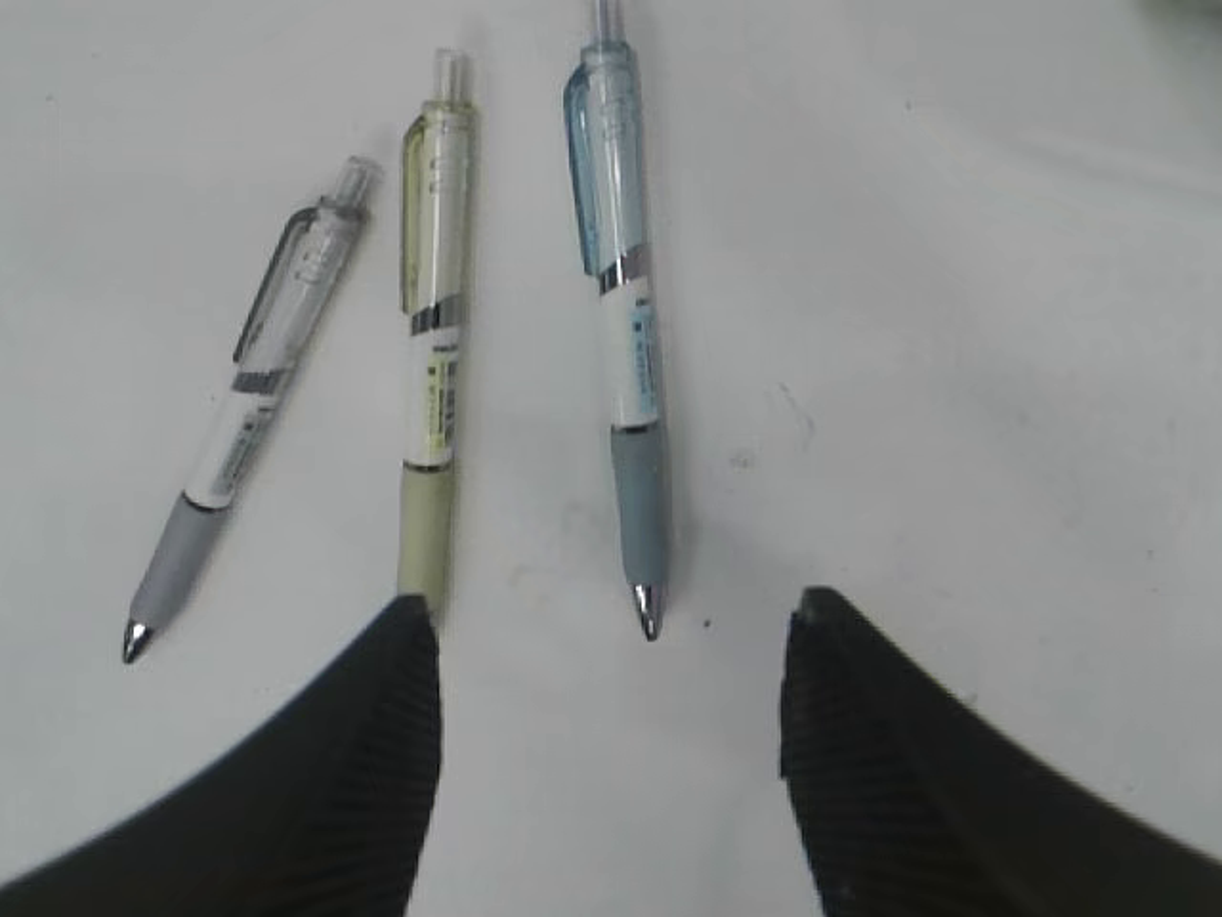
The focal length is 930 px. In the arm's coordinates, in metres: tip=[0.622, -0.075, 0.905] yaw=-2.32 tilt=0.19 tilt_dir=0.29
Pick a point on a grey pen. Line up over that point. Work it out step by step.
Grey pen: pixel (319, 234)
Going straight down, the gripper lands at: (674, 380)
Offset right in the image ≈ -0.083 m
Offset up in the image ≈ 0.033 m
Image right, in the arm's axes = (cos(yaw), sin(yaw)) = (cos(-2.32), sin(-2.32)) = (-0.681, -0.732)
Image up, in the arm's axes = (-sin(yaw), cos(yaw)) = (0.732, -0.681)
Move = offset right · image right + offset up · image up = -0.083 · (-0.681, -0.732) + 0.033 · (0.732, -0.681) = (0.081, 0.038) m
Target = tip + move = (0.622, -0.075) + (0.081, 0.038) = (0.703, -0.037) m
Distance to move = √(0.081² + 0.038²) = 0.089 m
Lined up to begin with (within 0.02 m)? 0.089 ≥ 0.02, so no
